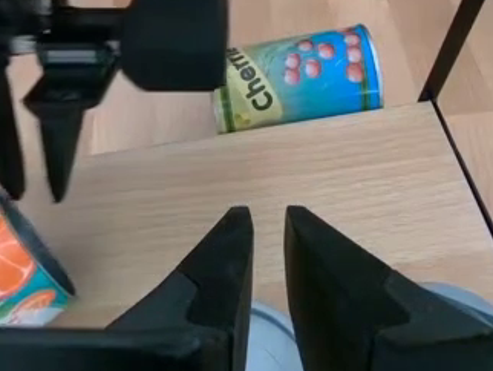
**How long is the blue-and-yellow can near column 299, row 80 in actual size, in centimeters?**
9 centimeters or so.

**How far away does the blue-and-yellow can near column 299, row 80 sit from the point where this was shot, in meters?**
Roughly 0.29 meters.

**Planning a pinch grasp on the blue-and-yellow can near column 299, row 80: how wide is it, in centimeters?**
About 5 centimeters, judging by the image.

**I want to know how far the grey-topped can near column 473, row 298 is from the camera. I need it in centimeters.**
About 19 centimeters.

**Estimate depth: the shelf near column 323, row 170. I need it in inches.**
The depth is 11 inches.

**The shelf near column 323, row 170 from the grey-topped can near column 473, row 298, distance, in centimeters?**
10 centimeters

